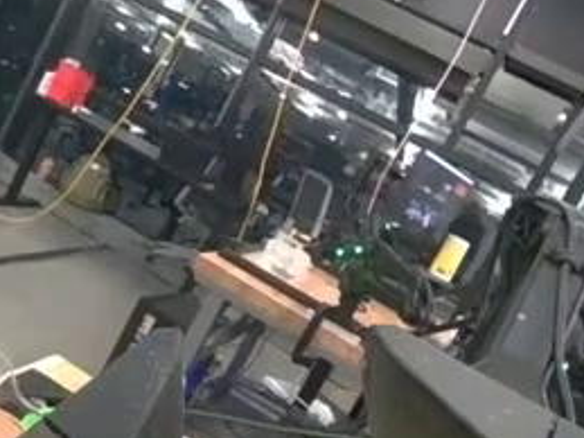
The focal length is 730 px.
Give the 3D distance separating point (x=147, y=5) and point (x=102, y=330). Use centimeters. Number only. 236.1
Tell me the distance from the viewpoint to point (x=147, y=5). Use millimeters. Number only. 4740
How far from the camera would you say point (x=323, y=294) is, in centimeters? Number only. 209.4
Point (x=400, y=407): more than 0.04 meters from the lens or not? yes
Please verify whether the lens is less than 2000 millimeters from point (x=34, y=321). no
